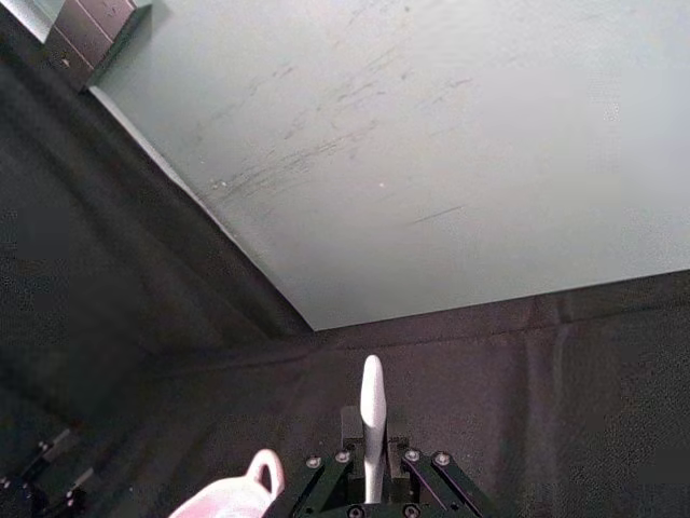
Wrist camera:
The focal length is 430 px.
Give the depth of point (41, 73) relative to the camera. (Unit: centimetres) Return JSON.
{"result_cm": 76.9}

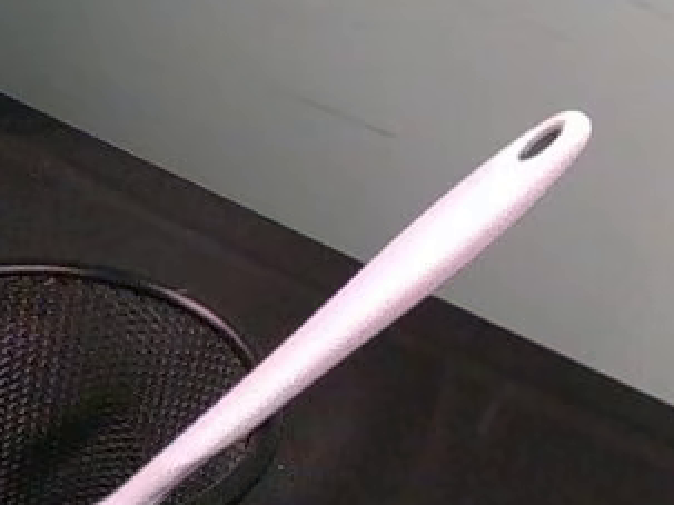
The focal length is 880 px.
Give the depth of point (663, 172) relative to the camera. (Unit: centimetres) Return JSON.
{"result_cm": 66.6}

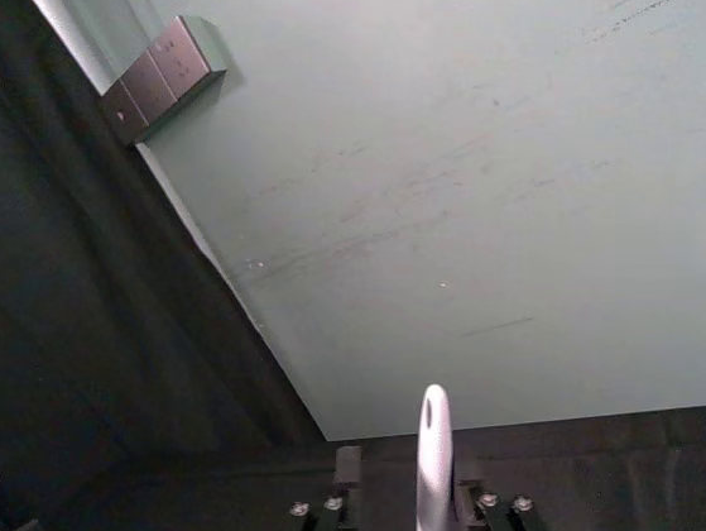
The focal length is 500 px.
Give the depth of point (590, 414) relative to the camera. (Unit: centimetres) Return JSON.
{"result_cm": 72.8}

